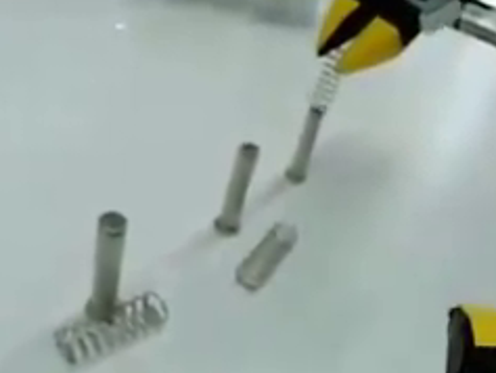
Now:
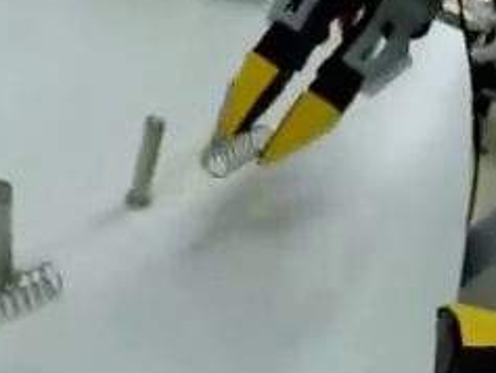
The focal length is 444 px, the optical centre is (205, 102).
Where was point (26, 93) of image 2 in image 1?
[98, 121]
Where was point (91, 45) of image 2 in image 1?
[154, 72]
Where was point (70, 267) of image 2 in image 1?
[167, 294]
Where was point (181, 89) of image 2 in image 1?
[248, 116]
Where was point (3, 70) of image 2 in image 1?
[71, 98]
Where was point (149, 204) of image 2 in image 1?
[236, 231]
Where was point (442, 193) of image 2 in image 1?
out of view
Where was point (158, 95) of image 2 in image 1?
[227, 122]
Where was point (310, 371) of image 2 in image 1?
out of view
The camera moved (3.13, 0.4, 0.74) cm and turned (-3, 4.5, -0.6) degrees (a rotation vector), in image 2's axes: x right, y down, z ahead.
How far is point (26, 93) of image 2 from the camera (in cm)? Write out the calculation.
Same point in image 1: (98, 121)
Lens distortion: too large to triangulate
Estimated depth ≈ 35.2 cm
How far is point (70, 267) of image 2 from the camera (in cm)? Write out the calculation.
Same point in image 1: (167, 294)
Lens distortion: too large to triangulate
Estimated depth ≈ 20.6 cm
